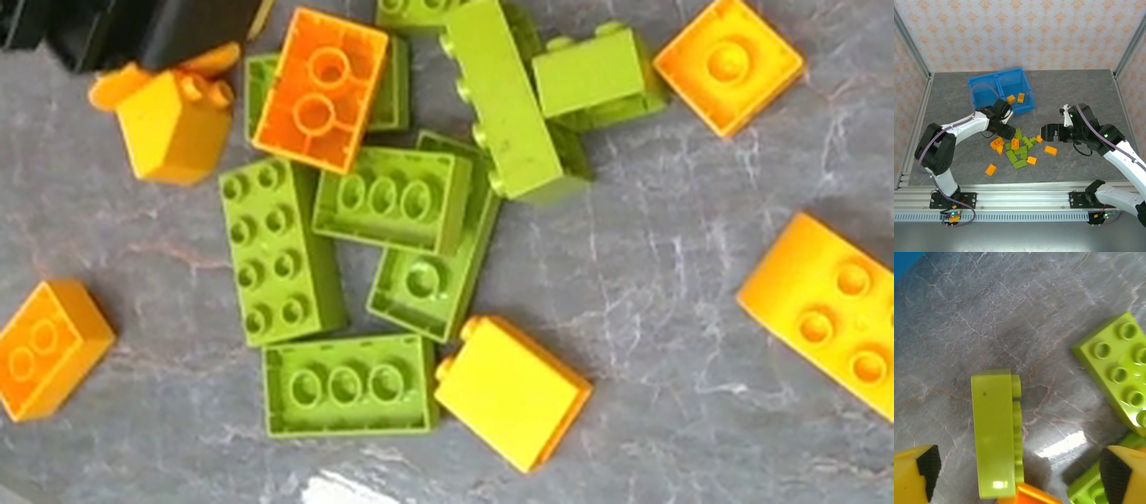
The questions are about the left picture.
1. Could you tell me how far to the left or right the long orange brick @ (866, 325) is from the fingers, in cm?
right by 12.2
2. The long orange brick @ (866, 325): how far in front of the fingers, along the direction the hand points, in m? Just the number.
0.146
